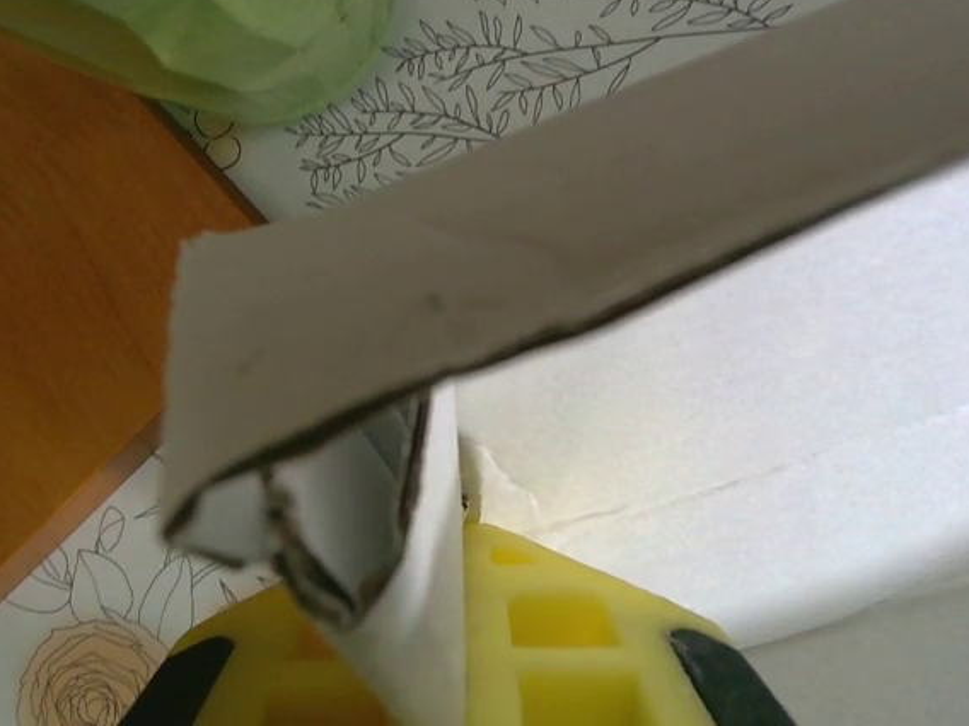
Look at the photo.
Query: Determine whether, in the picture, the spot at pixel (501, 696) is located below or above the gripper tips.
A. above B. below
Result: B. below
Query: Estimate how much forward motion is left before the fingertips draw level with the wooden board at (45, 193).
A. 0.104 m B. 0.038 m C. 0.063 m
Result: C. 0.063 m
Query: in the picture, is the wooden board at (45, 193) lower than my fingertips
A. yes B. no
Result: B. no
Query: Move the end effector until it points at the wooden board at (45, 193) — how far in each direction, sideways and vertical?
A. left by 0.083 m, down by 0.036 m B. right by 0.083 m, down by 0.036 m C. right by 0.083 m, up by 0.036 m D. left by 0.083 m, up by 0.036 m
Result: D. left by 0.083 m, up by 0.036 m
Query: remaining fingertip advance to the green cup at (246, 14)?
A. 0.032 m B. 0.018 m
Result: A. 0.032 m
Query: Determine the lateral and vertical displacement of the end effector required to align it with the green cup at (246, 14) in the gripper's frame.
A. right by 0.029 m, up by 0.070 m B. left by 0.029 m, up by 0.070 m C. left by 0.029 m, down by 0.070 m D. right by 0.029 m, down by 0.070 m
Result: B. left by 0.029 m, up by 0.070 m
